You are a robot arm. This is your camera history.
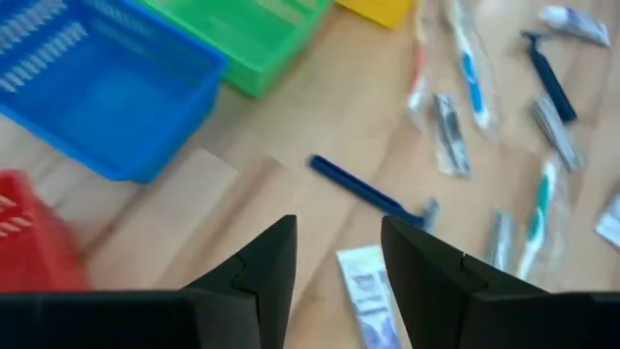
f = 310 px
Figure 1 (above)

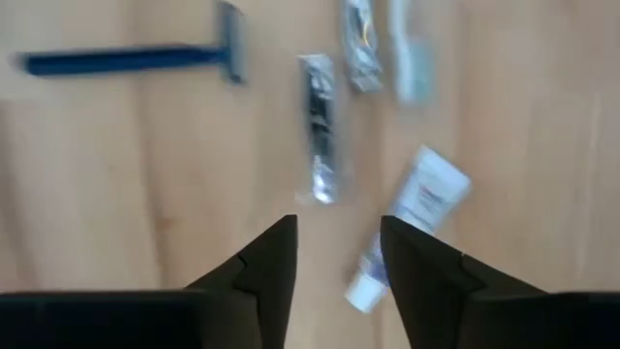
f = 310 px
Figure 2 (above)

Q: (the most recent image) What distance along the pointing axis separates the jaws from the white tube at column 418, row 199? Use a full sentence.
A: The remaining forward travel before the fingers are even with the white tube at column 418, row 199 is 7.2 cm.
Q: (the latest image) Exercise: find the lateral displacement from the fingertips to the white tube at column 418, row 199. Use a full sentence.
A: Laterally, the white tube at column 418, row 199 lies away from the gripper tips by 5.2 cm to the right.
